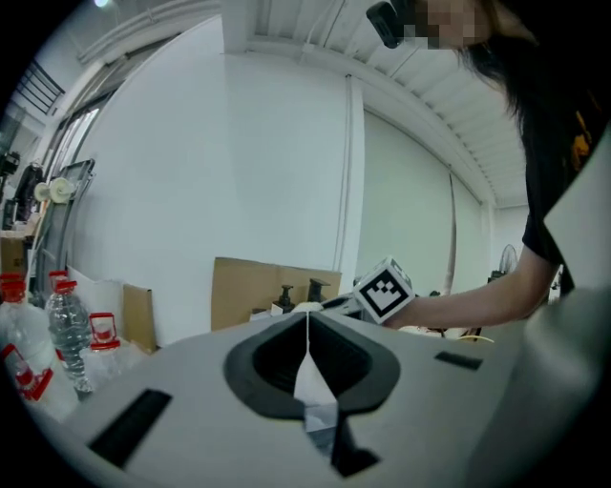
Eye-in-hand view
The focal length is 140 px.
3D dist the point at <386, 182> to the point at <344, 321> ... 1.291m
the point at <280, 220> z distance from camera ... 0.669m
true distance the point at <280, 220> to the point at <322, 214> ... 0.216m
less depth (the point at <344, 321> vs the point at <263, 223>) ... the point at <344, 321>
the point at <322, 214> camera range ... 0.725m
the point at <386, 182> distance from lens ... 1.062m
